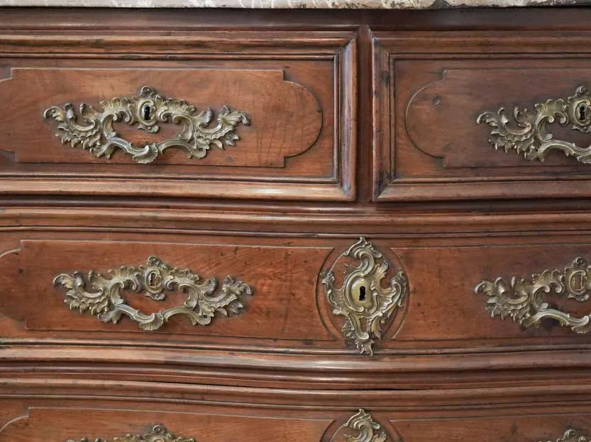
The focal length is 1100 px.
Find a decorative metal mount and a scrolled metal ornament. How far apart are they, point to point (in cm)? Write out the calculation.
Decorative metal mount: at (581, 121), depth ≈ 132.8 cm
Scrolled metal ornament: at (146, 120), depth ≈ 133.7 cm
Difference in the image plane ≈ 52.7 cm
Depth difference = 133.7 - 132.8 = 0.9 cm
Straight-line distance = sqrt(difference in the image plane^2 + depth difference^2) = sqrt(52.7^2 + 0.9^2) = 52.7 cm
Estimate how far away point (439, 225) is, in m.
1.348
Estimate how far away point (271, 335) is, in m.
1.384
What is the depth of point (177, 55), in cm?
132.9
